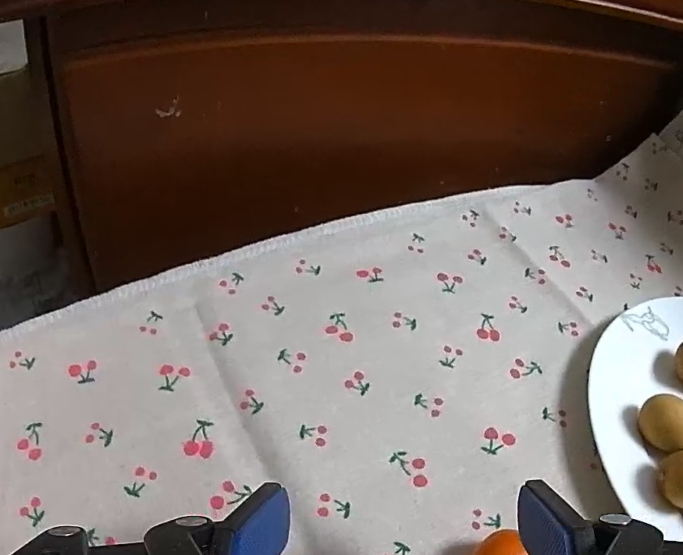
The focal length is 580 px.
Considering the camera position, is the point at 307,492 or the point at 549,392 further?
the point at 549,392

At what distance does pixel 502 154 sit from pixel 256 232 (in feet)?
0.589

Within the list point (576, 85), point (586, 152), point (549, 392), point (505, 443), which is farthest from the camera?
point (586, 152)

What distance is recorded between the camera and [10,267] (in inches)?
18.15

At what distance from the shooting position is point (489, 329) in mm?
294

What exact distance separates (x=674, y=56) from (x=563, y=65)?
4.32 inches

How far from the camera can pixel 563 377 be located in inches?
10.90

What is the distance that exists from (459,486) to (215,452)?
0.102m

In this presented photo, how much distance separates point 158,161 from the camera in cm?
32.3

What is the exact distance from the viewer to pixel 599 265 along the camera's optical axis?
348 mm

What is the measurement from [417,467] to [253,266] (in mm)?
138

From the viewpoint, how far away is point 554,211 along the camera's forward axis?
37.8cm

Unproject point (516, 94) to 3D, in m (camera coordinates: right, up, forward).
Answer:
(0.113, 0.125, 0.365)

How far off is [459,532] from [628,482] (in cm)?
7.9

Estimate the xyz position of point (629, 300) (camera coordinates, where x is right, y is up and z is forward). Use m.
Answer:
(0.175, -0.011, 0.326)

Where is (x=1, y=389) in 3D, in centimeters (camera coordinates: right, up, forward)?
(-16.1, -4.6, 23.6)

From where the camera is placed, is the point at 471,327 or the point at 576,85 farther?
the point at 576,85

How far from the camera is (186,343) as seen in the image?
0.877 ft

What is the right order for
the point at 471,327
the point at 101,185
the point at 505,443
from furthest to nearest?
1. the point at 101,185
2. the point at 471,327
3. the point at 505,443

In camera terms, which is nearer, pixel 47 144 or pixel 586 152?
pixel 47 144

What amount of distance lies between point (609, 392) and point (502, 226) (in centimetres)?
13.5

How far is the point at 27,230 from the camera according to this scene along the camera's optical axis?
0.456m

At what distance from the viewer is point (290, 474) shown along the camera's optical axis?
224 mm
